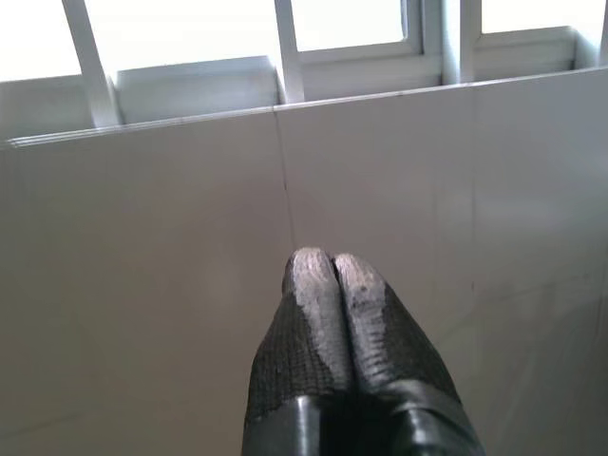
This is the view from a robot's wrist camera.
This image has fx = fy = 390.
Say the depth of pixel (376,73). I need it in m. 0.396 m
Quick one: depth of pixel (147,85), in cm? 33.9 cm
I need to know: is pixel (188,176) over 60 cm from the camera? No
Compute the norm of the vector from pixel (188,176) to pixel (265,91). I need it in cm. 12.9 cm
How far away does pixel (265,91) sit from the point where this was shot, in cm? 36.7 cm
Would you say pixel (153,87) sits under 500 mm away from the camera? Yes
